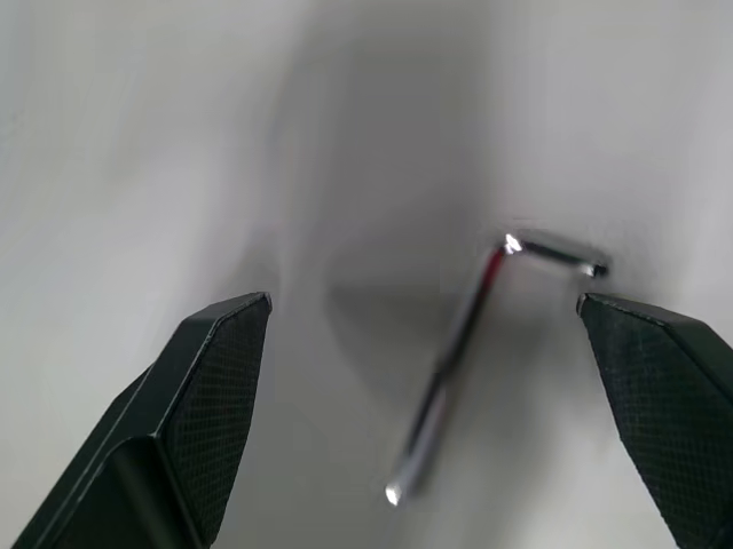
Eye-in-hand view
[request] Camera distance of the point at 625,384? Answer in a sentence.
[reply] The point at 625,384 has a depth from the camera of 81 millimeters.
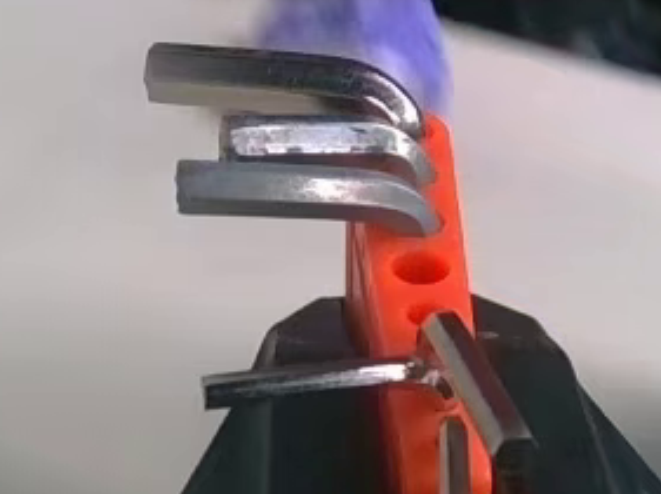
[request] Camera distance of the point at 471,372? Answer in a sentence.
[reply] The point at 471,372 has a depth from the camera of 69 millimeters.
